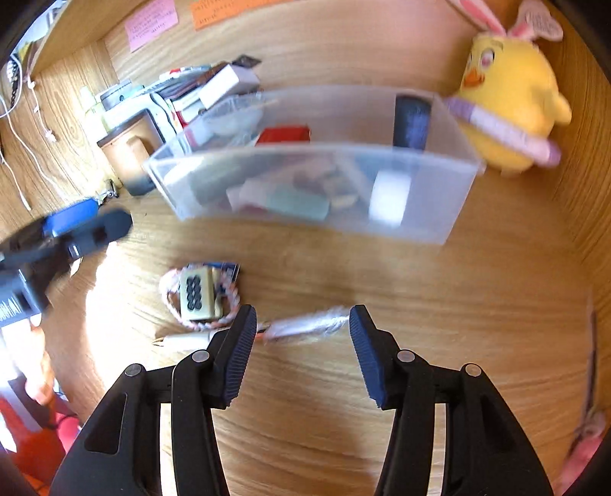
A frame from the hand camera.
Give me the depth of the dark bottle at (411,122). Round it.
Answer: 13 centimetres, roughly.
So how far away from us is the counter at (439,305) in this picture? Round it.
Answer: It's roughly 13 centimetres from the lens.
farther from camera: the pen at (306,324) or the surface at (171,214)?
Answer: The surface at (171,214), by depth.
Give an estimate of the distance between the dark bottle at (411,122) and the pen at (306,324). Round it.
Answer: Straight line: 15 centimetres.
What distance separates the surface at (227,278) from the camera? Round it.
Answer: The surface at (227,278) sits about 16 centimetres away.
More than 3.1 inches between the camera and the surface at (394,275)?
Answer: Yes.
